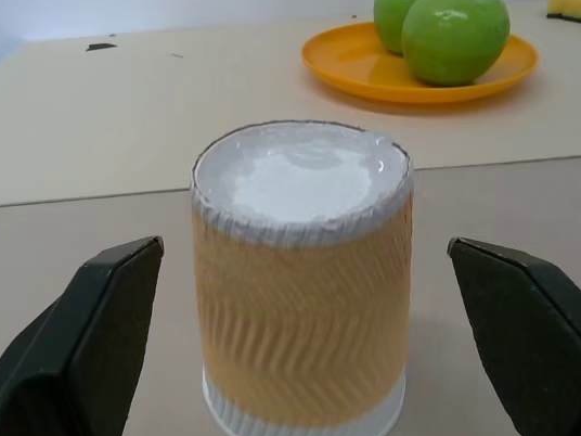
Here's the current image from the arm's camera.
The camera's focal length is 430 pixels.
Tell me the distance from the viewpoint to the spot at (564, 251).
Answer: 20.4 centimeters
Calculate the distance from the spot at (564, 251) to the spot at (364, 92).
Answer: 19.1 centimeters
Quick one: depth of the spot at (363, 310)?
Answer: 10.9 centimeters
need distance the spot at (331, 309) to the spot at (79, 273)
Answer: 5.8 centimeters
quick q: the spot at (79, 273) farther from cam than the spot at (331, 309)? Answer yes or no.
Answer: No
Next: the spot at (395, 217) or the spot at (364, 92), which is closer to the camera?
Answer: The spot at (395, 217)
